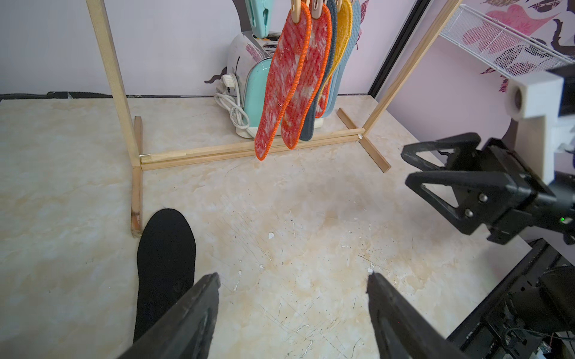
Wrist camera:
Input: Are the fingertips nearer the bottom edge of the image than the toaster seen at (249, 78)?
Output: yes
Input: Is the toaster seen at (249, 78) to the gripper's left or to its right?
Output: left
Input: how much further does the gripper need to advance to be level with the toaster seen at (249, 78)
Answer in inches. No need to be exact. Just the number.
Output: 16
